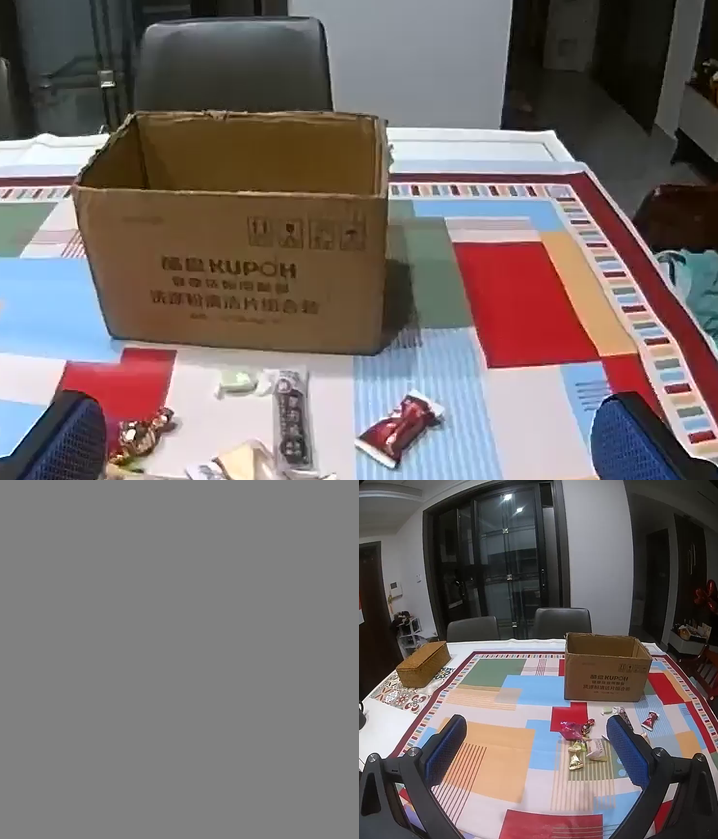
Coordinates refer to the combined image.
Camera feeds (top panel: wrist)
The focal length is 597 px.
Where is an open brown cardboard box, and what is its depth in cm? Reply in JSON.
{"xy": [235, 256], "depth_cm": 42.6}
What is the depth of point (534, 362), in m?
0.47
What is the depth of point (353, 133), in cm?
52.8
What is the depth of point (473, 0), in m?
1.48
